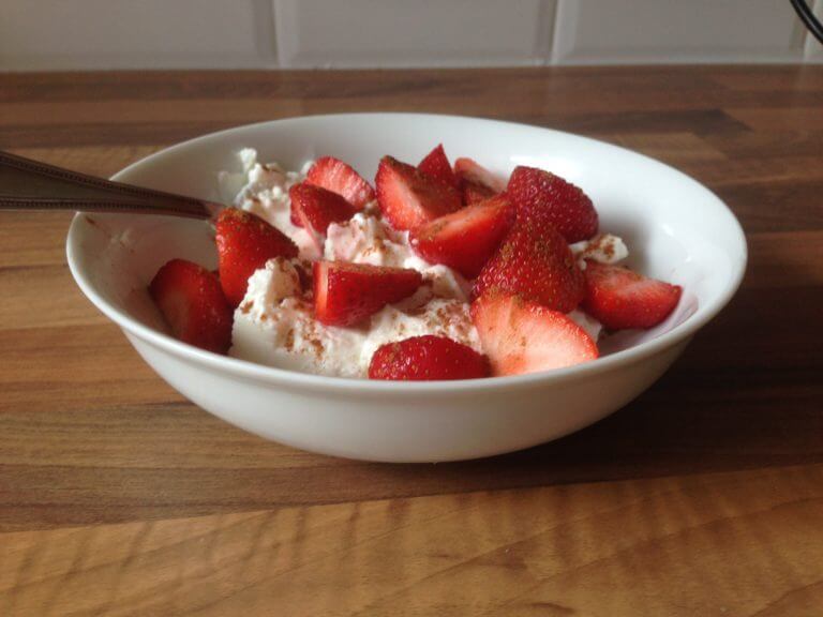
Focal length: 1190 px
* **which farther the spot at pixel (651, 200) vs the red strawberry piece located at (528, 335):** the spot at pixel (651, 200)
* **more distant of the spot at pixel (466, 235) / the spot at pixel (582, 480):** the spot at pixel (466, 235)
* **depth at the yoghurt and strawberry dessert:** 0.292 m
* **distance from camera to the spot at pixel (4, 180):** 0.272 m
